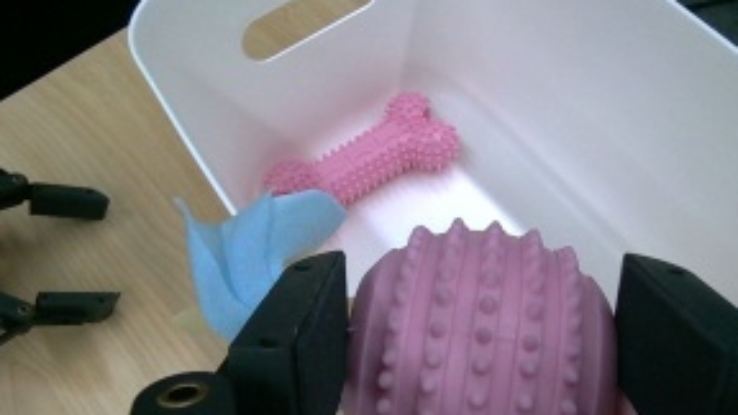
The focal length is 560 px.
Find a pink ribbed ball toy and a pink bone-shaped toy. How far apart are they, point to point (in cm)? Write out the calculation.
Pink ribbed ball toy: pixel (477, 406), depth ≈ 9.0 cm
Pink bone-shaped toy: pixel (408, 142), depth ≈ 33.7 cm
Offset in the image plane ≈ 10.5 cm
Depth offset = 33.7 − 9.0 = 24.7 cm
Distance = √(offset in the image plane² + depth offset²) = √(10.5² + 24.7²) = 26.8 cm
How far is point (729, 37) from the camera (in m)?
1.267
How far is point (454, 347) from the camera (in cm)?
9.3
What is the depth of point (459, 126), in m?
0.366
